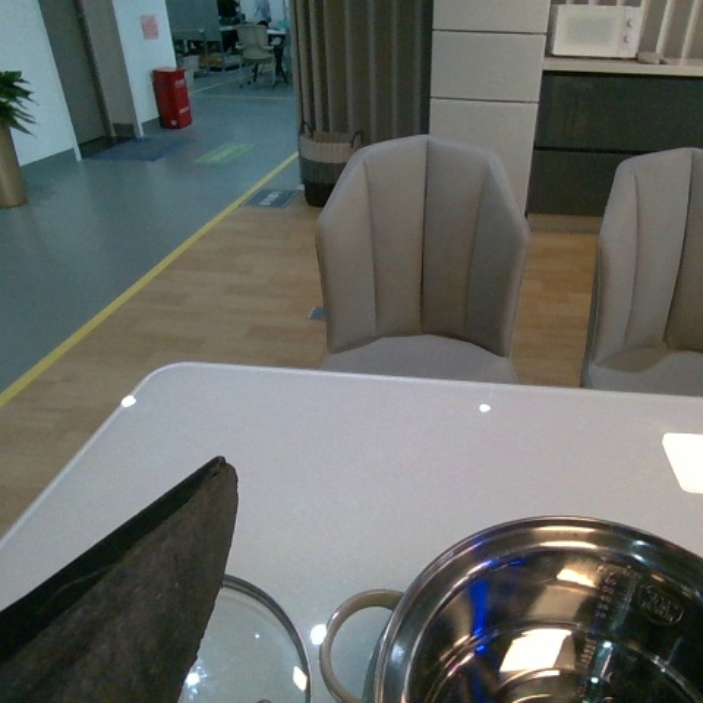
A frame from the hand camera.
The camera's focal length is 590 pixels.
Q: Gripper needs to face the pot located at (539, 530). What's the shift across and up/down? (Unit: cm) No need to be exact. Tell me briefly.
A: Just 7 cm right and 22 cm down.
Q: Determine if the end effector, advanced 40 cm along its pointing direction, would still be short of the pot located at (539, 530). Answer yes or no.
A: no
